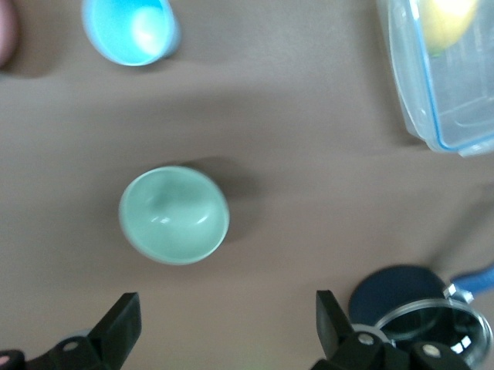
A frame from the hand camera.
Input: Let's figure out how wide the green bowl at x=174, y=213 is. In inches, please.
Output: 5.6 inches.
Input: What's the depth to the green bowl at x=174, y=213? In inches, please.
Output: 16.5 inches.
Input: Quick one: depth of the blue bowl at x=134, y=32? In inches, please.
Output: 13.6 inches.
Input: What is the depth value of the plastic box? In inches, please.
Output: 13.9 inches.
